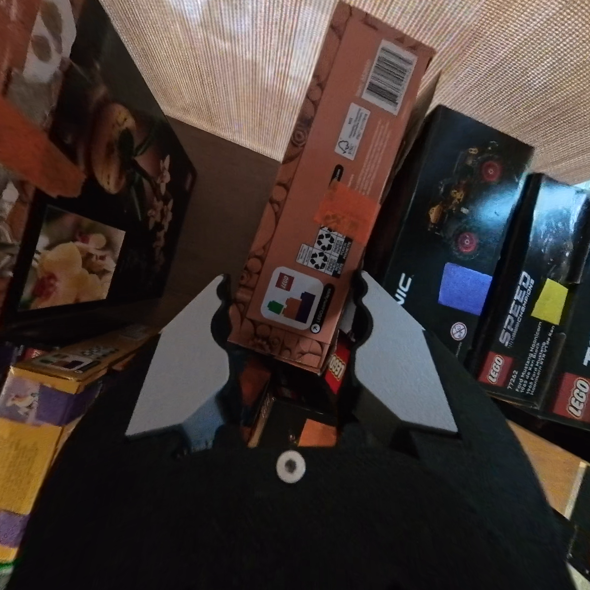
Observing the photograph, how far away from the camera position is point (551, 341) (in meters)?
0.163

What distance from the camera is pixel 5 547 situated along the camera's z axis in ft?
0.589

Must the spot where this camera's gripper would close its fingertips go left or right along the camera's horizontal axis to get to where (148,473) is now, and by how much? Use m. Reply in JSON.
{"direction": "left", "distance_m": 0.029}

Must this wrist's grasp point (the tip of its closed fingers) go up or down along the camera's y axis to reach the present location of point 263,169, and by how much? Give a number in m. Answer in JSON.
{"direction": "up", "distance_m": 0.177}

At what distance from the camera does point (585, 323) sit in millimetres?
166

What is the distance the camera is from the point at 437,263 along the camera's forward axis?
14.5cm

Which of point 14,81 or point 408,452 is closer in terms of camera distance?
point 408,452

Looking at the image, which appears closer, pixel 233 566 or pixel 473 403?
pixel 233 566

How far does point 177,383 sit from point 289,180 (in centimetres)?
10.7

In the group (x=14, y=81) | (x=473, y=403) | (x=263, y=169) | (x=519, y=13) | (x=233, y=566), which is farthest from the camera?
(x=263, y=169)

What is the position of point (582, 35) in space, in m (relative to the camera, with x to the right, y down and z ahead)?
(0.171, -0.155, 0.147)

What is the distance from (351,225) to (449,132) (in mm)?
79

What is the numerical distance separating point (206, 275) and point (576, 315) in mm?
381

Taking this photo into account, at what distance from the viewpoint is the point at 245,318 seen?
5.11 inches

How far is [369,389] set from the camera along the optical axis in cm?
7.0

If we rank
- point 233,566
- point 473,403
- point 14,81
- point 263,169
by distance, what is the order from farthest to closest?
point 263,169, point 14,81, point 473,403, point 233,566

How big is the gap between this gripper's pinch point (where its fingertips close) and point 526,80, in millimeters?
223

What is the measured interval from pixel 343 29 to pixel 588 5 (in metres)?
0.137

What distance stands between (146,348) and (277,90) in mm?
286

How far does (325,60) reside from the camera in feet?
0.418

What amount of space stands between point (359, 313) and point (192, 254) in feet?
1.052

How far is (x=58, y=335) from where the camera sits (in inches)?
9.35

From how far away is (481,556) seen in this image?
3.9 cm

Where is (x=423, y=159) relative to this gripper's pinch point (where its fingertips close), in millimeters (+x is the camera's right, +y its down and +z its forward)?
(75, -64, -13)

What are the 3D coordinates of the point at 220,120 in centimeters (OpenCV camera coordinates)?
(-10.0, -23.5, 33.3)

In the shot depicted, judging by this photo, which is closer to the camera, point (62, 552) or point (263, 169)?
point (62, 552)

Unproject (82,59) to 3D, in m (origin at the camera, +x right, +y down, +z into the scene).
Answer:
(-0.116, -0.129, 0.135)
